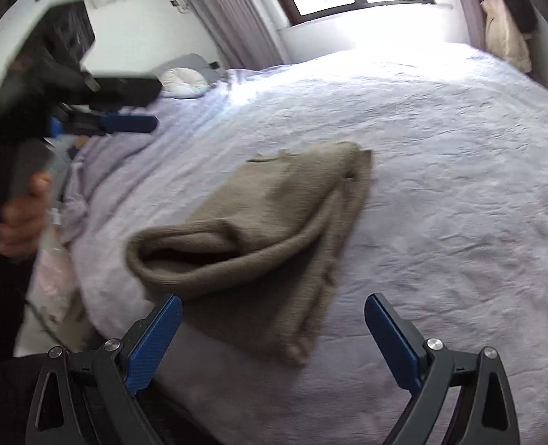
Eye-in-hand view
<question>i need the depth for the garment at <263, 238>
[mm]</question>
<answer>About 177 millimeters.</answer>
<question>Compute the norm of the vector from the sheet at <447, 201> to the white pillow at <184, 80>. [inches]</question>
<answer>About 61.1 inches.</answer>
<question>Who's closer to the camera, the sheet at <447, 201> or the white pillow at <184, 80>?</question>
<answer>The sheet.</answer>
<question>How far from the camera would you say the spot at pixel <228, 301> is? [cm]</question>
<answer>About 18.7 centimeters.</answer>
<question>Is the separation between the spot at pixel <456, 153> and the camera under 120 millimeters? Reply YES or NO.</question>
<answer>NO.</answer>
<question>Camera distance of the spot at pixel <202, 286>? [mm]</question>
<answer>About 156 millimeters.</answer>
